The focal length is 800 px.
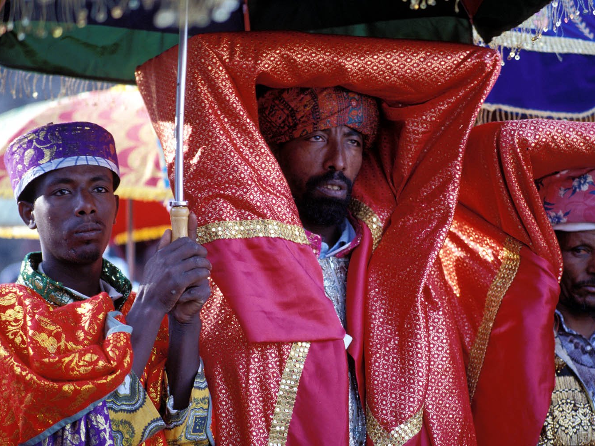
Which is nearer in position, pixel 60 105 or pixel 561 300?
pixel 561 300

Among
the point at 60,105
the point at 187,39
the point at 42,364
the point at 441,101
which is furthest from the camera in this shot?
the point at 60,105

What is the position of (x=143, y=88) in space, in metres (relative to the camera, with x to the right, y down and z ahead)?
(-0.56, -0.49, 2.89)

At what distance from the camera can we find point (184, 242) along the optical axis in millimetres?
2229

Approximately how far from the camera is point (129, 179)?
530 centimetres

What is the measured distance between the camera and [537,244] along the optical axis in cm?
296

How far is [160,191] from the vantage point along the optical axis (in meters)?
5.20

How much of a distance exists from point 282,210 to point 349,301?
0.44 meters

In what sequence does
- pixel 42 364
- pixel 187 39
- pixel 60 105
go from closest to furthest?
pixel 42 364 < pixel 187 39 < pixel 60 105

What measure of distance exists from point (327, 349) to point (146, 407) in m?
0.61

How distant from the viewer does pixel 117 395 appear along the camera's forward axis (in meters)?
2.16

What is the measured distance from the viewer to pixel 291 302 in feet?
8.13

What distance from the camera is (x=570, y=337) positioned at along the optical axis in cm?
318

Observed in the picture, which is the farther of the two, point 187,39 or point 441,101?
point 441,101

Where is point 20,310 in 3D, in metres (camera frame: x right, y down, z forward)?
(-0.75, 0.24, 2.16)

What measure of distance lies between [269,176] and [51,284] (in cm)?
75

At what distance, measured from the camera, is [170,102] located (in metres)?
2.69

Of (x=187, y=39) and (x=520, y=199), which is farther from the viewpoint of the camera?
(x=520, y=199)

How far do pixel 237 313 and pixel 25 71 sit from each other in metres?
1.42

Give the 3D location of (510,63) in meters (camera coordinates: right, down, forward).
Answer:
(1.00, -0.75, 3.75)

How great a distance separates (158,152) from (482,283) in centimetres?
295

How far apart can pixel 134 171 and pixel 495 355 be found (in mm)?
3154

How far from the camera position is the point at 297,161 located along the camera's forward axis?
2.95 meters
